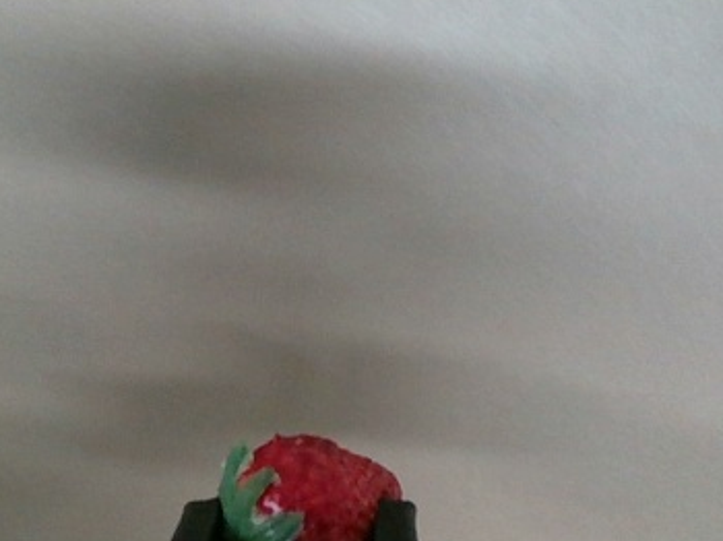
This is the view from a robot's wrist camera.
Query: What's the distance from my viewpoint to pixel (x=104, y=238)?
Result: Roughly 0.213 m.
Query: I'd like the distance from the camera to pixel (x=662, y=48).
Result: Pixel (x=662, y=48) sits about 0.197 m away.
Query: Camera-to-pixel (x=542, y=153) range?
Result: 0.204 m from the camera.
